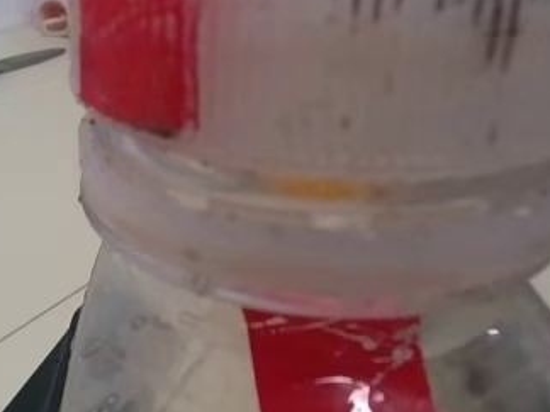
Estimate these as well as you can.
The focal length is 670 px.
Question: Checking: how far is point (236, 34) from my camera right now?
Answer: About 0.057 m.

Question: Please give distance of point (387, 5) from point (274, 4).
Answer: About 0.009 m.

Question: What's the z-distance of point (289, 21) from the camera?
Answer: About 0.056 m.

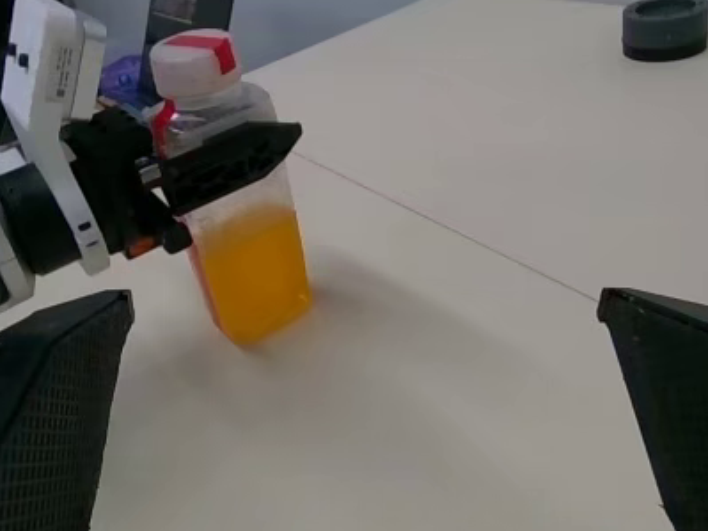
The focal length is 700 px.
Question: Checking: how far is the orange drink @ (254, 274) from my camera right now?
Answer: About 0.364 m.

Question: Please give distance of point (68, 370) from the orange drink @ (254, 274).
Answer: About 0.289 m.

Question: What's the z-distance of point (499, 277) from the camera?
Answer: About 0.400 m.

